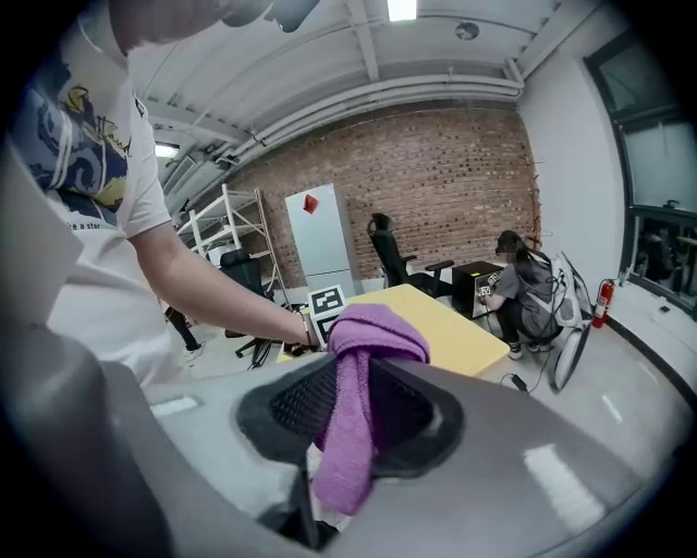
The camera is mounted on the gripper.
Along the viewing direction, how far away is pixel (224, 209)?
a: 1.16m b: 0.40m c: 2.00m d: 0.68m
c: 2.00m
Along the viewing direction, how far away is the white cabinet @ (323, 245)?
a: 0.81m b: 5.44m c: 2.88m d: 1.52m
d: 1.52m
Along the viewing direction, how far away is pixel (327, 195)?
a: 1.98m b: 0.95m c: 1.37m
c: 1.37m
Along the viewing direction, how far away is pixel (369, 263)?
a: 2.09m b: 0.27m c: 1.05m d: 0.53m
a: 2.09m
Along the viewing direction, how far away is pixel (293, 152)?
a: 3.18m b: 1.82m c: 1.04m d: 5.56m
b: 1.82m
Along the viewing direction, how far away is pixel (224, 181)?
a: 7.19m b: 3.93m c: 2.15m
c: 2.15m
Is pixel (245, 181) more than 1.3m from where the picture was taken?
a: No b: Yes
b: Yes
